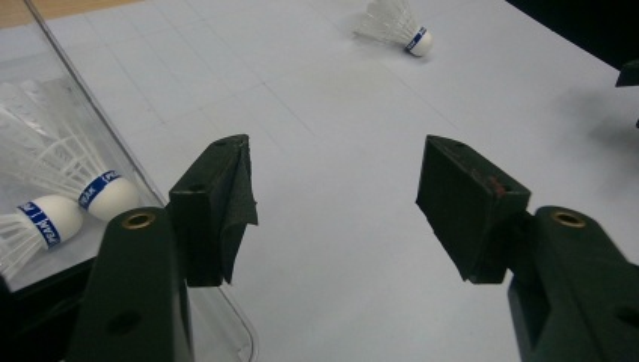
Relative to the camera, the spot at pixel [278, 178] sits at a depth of 23.6 centimeters.
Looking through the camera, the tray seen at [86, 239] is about 18.7 centimeters away.
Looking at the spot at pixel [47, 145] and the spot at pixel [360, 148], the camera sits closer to the spot at pixel [47, 145].
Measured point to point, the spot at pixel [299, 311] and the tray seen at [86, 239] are 13.0 centimeters apart.
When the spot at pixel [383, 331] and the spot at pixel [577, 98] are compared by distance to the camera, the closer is the spot at pixel [383, 331].
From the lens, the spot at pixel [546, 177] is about 28.7 centimeters away.
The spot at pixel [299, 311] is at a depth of 18.9 centimeters.
